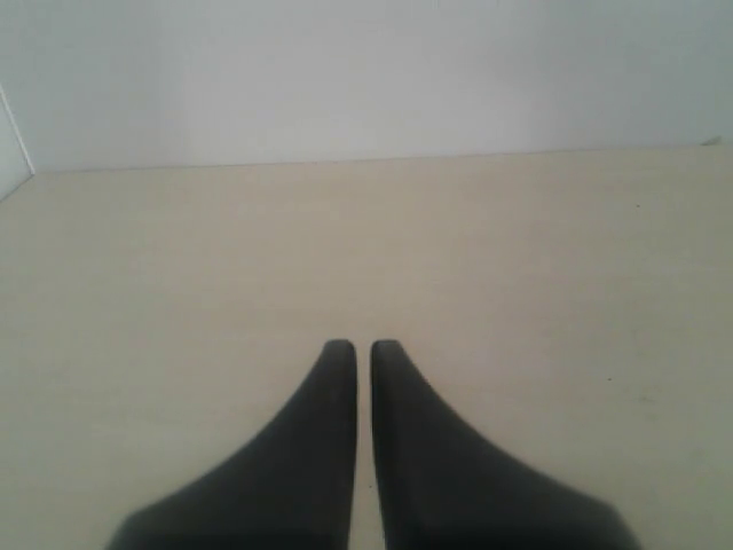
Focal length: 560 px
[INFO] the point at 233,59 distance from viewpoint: 608 millimetres.
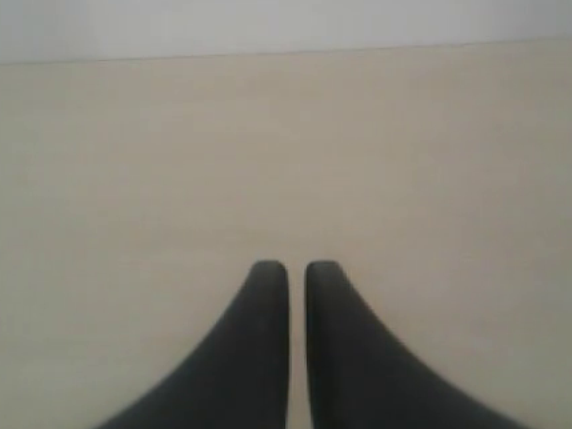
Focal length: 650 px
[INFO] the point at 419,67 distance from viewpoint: 622 millimetres.
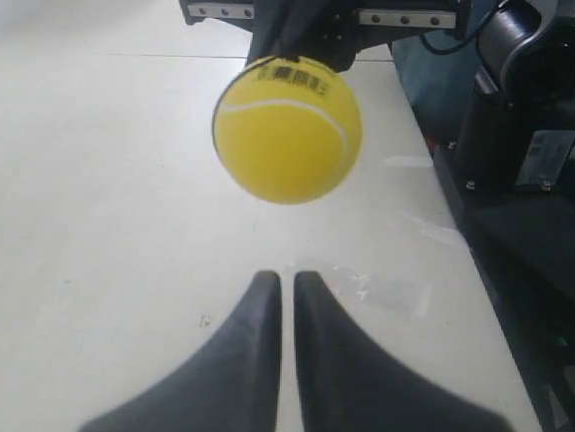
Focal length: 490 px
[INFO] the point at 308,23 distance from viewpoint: 207 millimetres.
